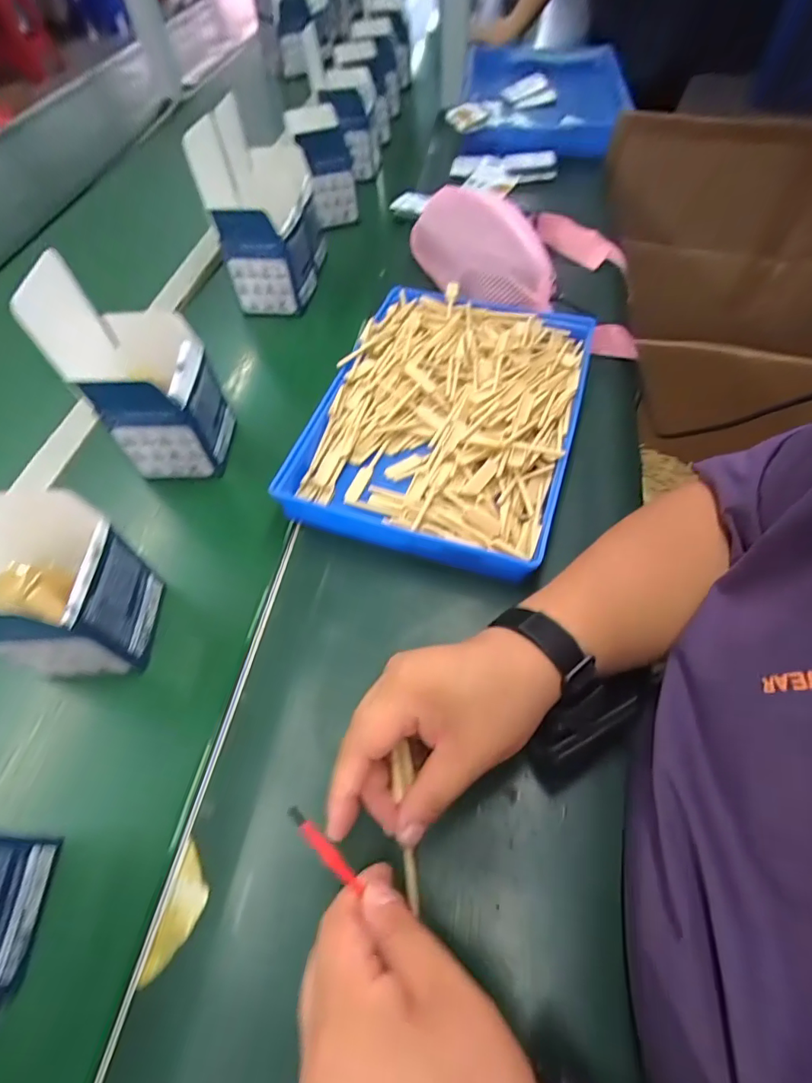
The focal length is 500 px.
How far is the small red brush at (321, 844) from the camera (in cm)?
23.5
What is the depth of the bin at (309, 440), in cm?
48.1
